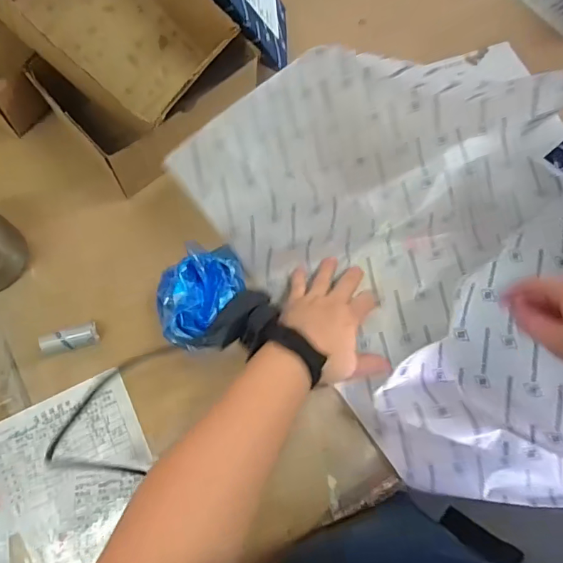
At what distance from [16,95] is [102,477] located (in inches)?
16.07

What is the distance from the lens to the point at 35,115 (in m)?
0.498

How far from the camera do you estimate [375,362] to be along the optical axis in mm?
479

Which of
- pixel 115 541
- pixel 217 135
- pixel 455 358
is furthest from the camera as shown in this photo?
pixel 455 358

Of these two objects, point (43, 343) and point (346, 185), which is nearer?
point (43, 343)

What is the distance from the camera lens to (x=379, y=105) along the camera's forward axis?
502 millimetres

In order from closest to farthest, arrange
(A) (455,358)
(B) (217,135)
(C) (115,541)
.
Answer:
(C) (115,541) < (B) (217,135) < (A) (455,358)

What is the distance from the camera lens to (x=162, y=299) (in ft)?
1.455

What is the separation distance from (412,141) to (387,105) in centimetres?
4.8

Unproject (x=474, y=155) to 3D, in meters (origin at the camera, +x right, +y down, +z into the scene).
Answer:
(0.205, -0.138, 0.521)

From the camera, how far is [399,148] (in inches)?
20.23

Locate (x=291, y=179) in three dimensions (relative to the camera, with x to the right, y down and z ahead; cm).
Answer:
(0.8, -10.3, 46.0)

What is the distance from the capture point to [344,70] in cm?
48.9

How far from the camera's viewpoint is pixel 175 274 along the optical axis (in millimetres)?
443

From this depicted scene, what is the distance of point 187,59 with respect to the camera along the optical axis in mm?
520

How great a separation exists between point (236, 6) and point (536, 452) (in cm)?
50.1

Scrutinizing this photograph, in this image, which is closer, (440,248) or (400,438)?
(400,438)

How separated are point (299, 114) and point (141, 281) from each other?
24.5 centimetres

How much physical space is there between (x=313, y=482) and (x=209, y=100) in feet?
1.300

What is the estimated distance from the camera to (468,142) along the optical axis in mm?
522

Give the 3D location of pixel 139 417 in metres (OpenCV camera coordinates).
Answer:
(-0.143, 0.134, 0.454)

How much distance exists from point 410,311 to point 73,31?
0.470 meters
